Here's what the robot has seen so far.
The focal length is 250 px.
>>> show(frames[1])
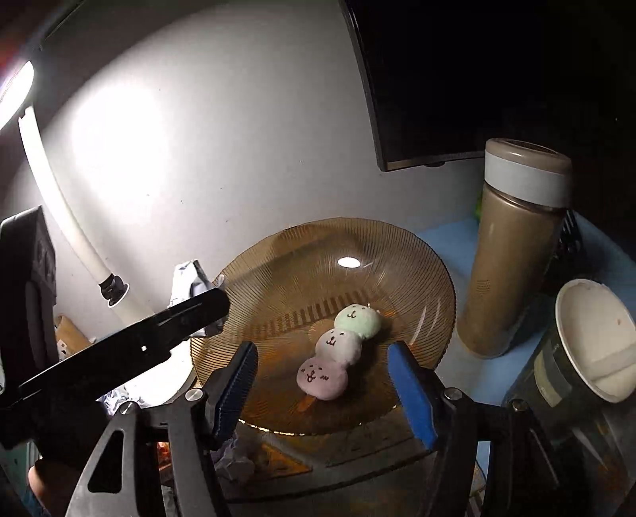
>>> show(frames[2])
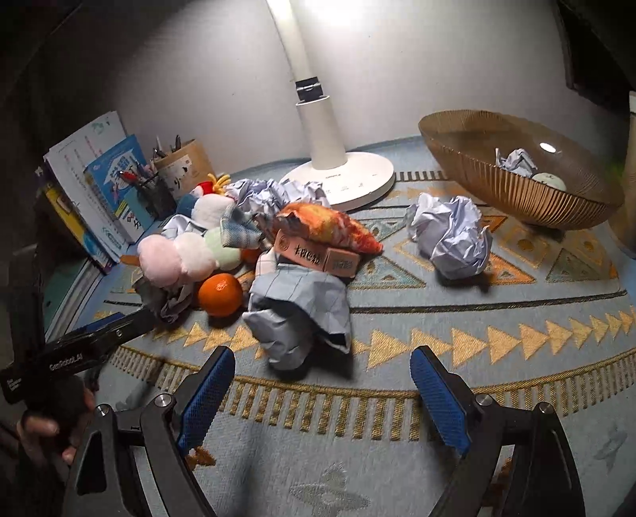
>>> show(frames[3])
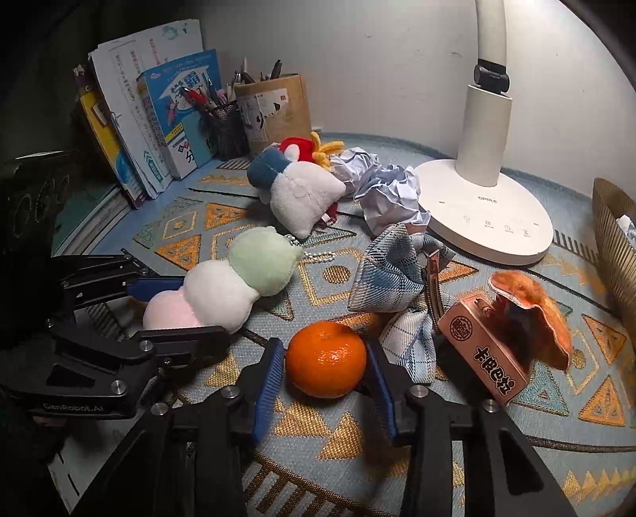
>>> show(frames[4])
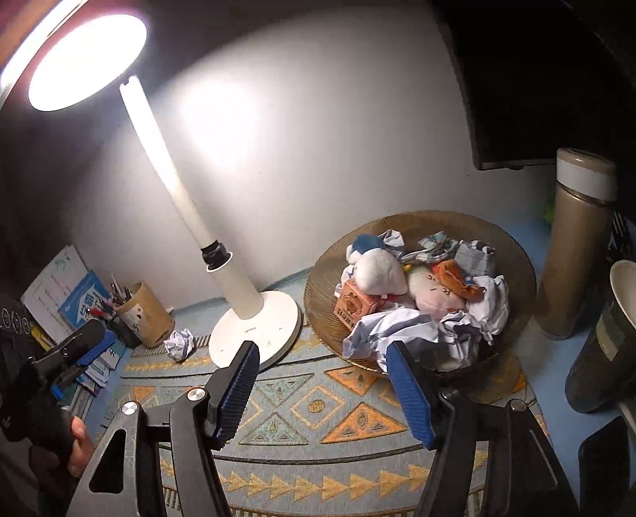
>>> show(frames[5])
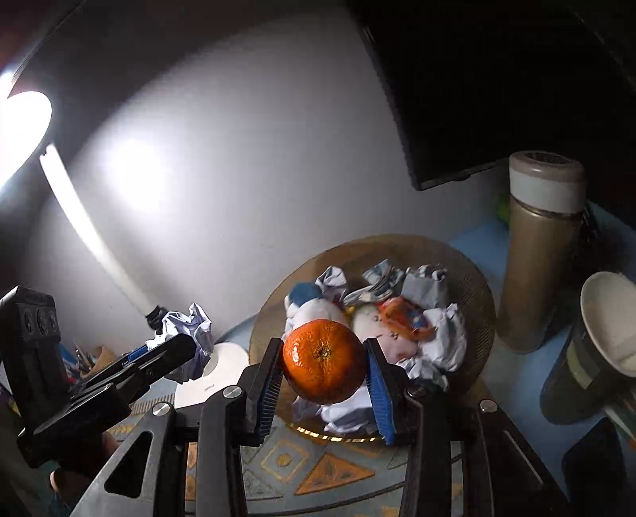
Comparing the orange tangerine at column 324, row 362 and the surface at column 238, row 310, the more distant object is the surface at column 238, row 310.
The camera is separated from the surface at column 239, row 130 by 24.3 centimeters.
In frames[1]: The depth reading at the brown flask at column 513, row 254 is 13.3 centimeters.
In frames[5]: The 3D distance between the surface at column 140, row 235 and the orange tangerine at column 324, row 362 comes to 33.4 centimeters.
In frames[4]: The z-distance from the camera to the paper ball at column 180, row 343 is 36.1 centimeters.
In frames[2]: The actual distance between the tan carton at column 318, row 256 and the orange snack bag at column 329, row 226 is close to 2.4 centimeters.
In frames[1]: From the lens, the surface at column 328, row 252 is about 34.8 centimeters away.
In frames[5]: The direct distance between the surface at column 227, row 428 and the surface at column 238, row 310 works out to 34.1 centimeters.
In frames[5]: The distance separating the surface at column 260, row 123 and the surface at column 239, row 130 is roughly 2.7 centimeters.
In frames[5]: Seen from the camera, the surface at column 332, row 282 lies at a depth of 30.1 centimeters.
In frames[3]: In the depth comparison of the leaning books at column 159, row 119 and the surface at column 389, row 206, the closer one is the surface at column 389, row 206.
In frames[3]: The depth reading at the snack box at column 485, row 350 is 9.1 centimeters.
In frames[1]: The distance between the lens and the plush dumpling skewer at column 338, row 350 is 22.7 centimeters.
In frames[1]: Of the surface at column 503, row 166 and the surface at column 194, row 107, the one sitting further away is the surface at column 194, row 107.
